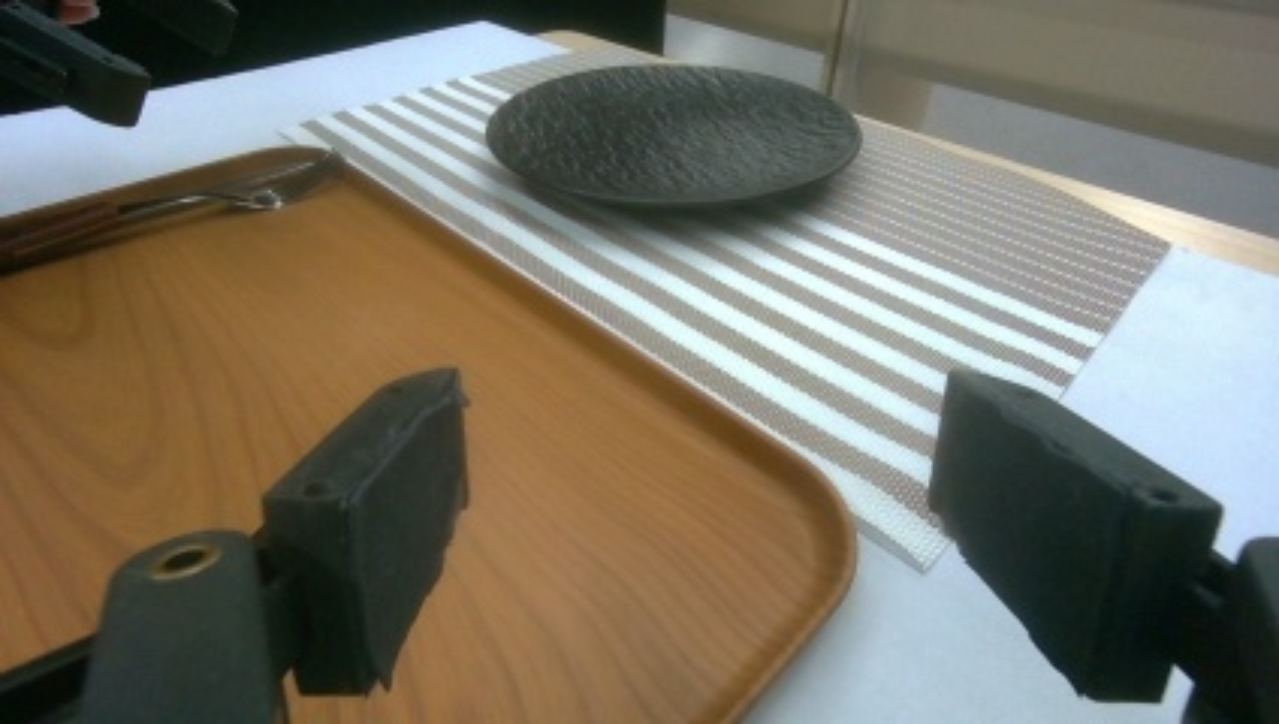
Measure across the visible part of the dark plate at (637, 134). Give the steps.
Real size ≈ 20.5 cm
Edge pixels: (487, 135), (861, 135)
Apparent size = 861 - 487 = 374 px
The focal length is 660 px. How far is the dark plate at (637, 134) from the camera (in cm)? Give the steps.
Distance = focal length × real size / apparent size = 660 × 20.5 / 374 = 36.2 cm
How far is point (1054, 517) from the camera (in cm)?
7.4
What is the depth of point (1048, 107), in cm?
140.9
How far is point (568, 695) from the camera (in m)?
0.152
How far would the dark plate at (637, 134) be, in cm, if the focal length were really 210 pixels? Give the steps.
Distance = focal length × real size / apparent size = 210 × 20.5 / 374 = 11.5 cm
